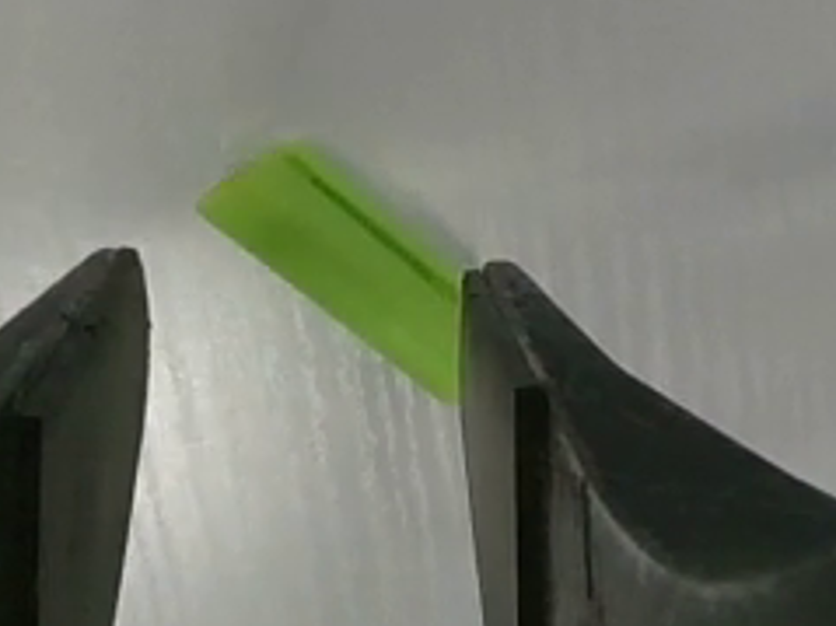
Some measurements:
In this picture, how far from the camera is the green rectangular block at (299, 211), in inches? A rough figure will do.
7in
